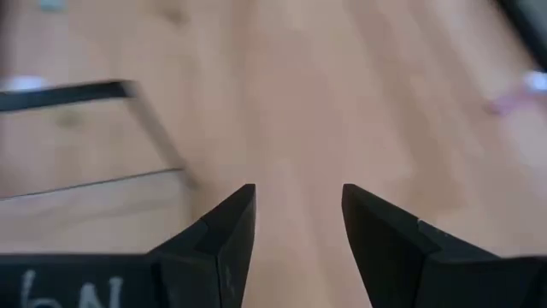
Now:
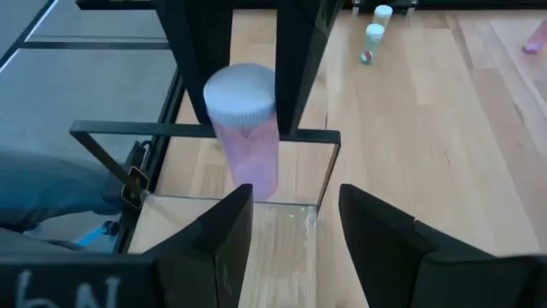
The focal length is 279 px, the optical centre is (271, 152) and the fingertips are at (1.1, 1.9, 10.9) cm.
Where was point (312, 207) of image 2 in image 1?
[176, 172]
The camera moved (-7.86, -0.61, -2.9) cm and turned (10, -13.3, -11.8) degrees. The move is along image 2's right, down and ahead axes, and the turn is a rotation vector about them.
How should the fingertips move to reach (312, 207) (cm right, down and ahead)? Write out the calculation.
Same point in image 1: (176, 172)
Lens distortion: small
Corrected for the turn = (176, 172) rotated by (-10, 13.3, 11.8) degrees = (236, 207)
Shift in x = 236 - 312 = -76 px
Pixels from centre = 236 - 271 = -35 px
Depth = (focal length · move right - pixels from centre · move ahead) / shift = (279 · (-7.86) - (-35) · (-2.9)) / (-76) = (-2192.94 - 101.5) / (-76) = -2294.44 / (-76) = 30.2 cm
Right of the camera = (x - centre x) · depth / focal length = (312 - 271) · 30.2 / 279 = 4.4 cm
Down from the camera = (y - centre y) · depth / focal length = (207 - 152) · 30.2 / 279 = 6.0 cm
From the fingertips = (right, down, depth) - fingertips = (4.4, 6.0, 30.2) - (1.1, 1.9, 10.9) = (3.3, 4.1, 19.3) cm
Would the fingertips close on that exact spot? no
